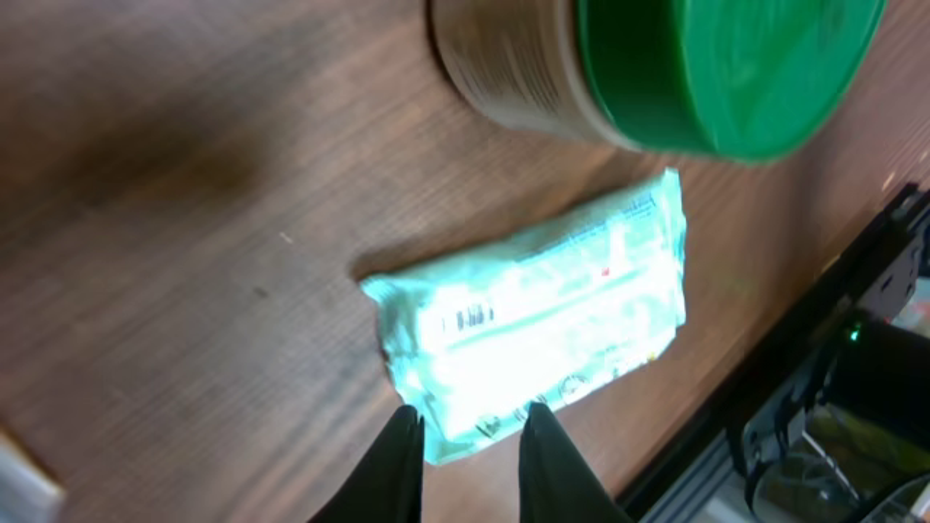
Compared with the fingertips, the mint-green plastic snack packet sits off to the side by 2.1 cm to the right.
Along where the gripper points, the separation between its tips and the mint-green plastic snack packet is 6.7 cm.
